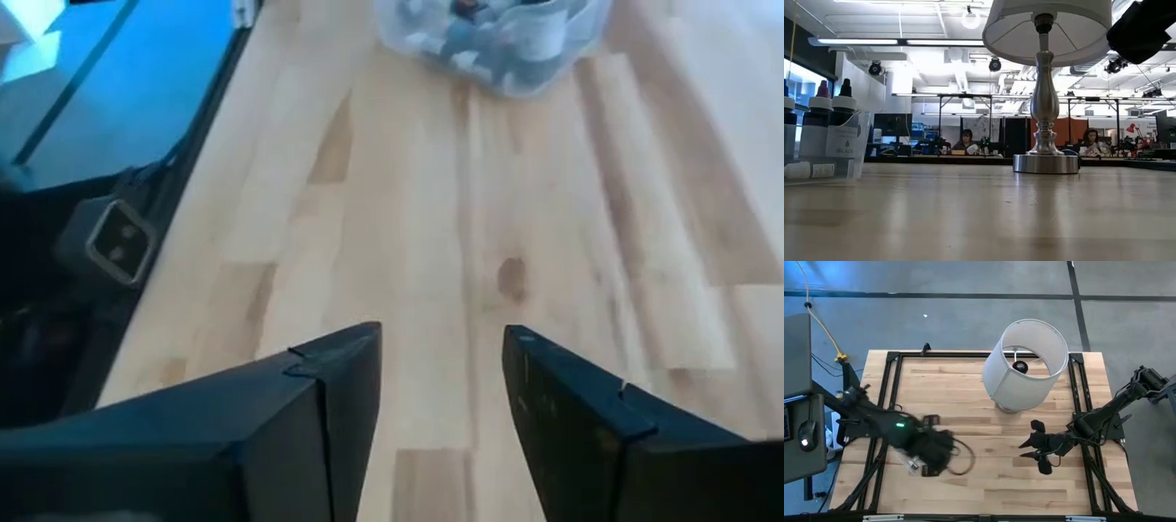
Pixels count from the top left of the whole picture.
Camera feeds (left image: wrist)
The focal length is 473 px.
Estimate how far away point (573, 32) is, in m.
0.357
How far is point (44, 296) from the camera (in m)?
0.337
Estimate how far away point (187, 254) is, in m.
0.339
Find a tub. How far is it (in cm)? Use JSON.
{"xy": [490, 35], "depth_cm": 35.6}
